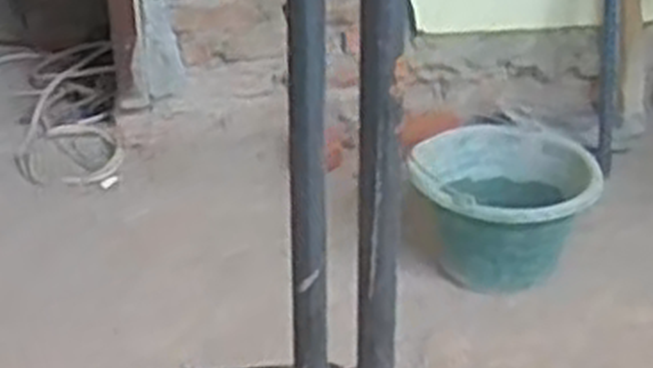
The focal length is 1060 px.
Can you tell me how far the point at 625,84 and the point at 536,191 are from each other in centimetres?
39.8

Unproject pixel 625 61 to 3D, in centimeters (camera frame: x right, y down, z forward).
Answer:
(50.0, -20.5, 173.0)

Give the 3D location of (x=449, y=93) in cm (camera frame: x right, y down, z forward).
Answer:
(21.5, -15.9, 183.3)

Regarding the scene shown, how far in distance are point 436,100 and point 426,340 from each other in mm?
551

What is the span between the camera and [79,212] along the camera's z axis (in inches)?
61.92

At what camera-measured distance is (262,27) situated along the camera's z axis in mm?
1775

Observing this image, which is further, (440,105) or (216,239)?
(440,105)

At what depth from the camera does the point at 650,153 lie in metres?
1.701

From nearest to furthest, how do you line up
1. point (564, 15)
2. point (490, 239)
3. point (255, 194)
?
point (490, 239) < point (255, 194) < point (564, 15)

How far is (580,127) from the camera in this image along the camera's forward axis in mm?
1852

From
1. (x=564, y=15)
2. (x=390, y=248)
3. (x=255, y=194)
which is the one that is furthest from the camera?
(x=564, y=15)

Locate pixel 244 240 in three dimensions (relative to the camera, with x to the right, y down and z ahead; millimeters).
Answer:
(-108, 75, 1421)

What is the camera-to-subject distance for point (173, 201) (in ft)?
4.942

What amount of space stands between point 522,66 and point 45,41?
3.335ft

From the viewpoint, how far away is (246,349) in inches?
52.65

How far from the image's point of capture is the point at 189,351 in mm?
1329

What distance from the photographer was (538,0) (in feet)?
5.706

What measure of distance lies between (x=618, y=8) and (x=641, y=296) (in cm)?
49.3

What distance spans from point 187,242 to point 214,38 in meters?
0.438

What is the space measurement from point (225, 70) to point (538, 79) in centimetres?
53.6

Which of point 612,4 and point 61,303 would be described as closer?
point 61,303

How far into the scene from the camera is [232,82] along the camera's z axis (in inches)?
70.75

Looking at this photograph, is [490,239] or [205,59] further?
[205,59]
